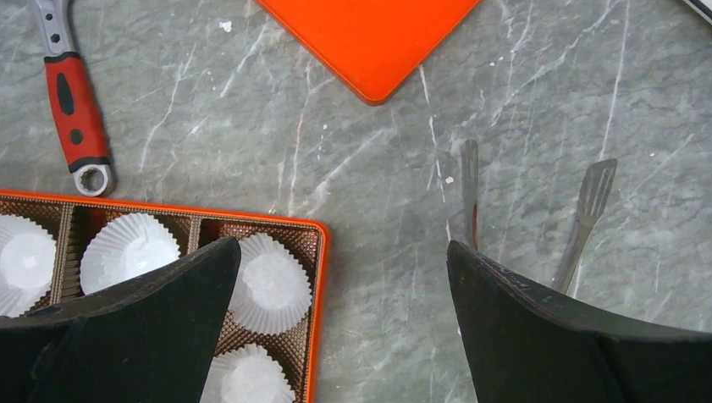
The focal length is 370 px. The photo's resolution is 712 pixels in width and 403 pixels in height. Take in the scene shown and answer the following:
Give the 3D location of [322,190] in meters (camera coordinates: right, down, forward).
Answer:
(-0.031, -0.011, 0.343)

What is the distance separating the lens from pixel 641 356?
0.158 ft

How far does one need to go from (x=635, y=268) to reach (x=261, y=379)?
36.3cm

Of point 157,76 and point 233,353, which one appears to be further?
point 157,76

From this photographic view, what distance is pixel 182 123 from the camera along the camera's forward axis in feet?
1.127

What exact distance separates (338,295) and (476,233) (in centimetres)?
14.2

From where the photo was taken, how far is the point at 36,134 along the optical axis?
1.111 ft

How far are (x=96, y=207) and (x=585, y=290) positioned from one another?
0.435 metres

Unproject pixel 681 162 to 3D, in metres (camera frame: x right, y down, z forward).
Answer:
(0.319, -0.038, 0.354)

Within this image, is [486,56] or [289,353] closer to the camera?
[289,353]

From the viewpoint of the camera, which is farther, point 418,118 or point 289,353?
point 418,118

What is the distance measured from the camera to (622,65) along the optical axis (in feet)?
1.175

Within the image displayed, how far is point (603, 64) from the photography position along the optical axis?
0.358 metres

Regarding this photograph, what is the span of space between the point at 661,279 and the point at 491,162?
200 mm

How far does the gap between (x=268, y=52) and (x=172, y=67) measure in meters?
0.093

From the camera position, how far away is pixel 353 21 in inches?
13.88

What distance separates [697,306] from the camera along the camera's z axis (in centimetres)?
34.6

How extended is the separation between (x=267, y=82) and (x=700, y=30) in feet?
1.414

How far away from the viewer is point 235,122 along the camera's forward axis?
13.58 inches

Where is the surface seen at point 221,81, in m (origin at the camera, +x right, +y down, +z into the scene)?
(-0.128, -0.114, 0.347)

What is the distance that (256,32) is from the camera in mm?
350
